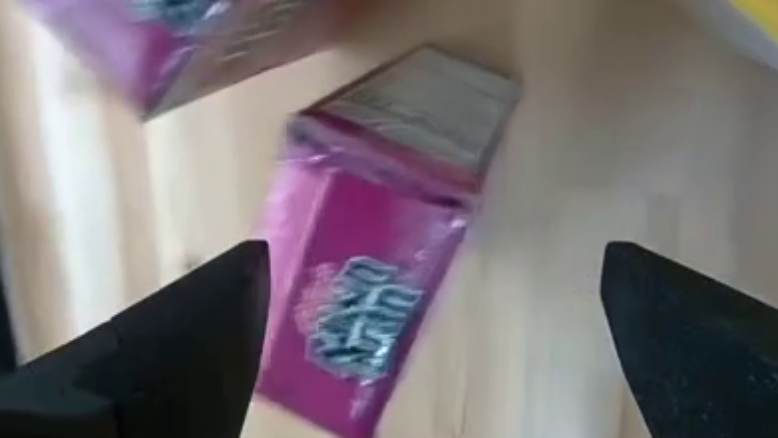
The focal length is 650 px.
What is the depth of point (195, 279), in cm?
8.7
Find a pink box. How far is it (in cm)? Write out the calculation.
Pixel: (392, 144)
Edge pixels: (271, 192), (446, 268)
Apparent size = √((446 - 271)² + (268 - 192)²) = 191 px
Physical size ≈ 4.1 cm
Distance from the camera = focal length · physical size / apparent size = 650 · 4.1 / 191 = 14.0 cm
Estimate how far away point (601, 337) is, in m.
0.26
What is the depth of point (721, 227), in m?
0.23
